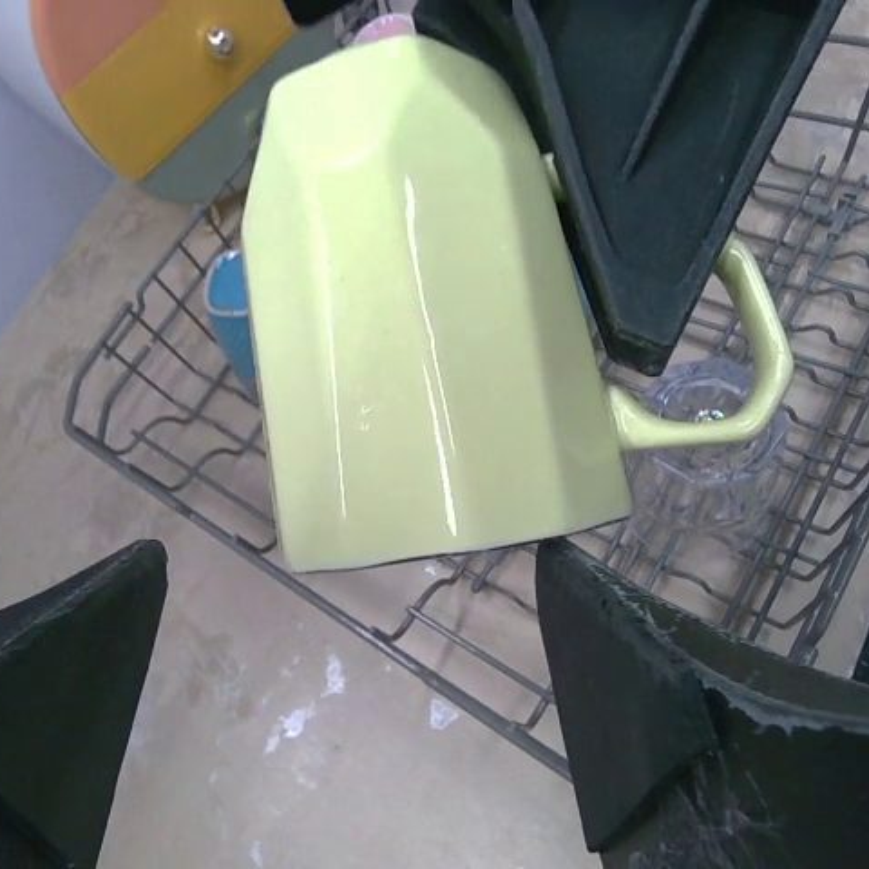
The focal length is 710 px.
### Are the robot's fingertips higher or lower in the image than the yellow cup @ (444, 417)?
lower

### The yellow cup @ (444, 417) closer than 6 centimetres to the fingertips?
yes

